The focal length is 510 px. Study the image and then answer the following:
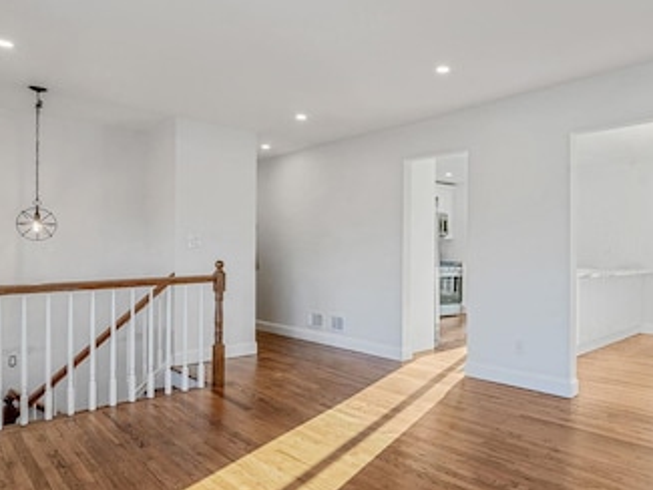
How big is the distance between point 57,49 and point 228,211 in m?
2.42

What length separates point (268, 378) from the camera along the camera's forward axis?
4.88m

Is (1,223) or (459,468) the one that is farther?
(1,223)

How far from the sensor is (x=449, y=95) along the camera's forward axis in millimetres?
4399

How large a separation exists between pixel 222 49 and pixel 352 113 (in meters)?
1.74

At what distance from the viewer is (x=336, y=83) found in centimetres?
425

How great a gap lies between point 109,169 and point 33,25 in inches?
117

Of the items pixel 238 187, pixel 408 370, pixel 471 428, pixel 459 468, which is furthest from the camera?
pixel 238 187

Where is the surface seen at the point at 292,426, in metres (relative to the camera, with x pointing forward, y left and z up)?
(3.56, 0.20, -1.25)

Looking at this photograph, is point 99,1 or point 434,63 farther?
point 434,63

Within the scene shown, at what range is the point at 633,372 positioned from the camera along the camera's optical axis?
4.63 metres

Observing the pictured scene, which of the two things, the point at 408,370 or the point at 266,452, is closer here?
the point at 266,452

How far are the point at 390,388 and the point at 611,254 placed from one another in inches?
188

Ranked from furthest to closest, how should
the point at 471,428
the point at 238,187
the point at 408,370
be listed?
the point at 238,187, the point at 408,370, the point at 471,428

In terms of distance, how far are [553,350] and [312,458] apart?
2.26m

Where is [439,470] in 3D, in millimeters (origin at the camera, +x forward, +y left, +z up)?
(2738, -638, -1245)

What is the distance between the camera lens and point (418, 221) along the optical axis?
18.6 ft

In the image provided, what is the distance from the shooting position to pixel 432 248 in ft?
19.6

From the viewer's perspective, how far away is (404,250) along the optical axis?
5409mm

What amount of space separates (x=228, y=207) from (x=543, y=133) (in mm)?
3466

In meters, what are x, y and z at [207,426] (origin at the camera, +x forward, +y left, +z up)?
(3.64, 0.77, -1.25)

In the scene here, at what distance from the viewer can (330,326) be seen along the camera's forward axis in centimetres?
636

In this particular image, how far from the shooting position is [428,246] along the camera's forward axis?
5.89 m
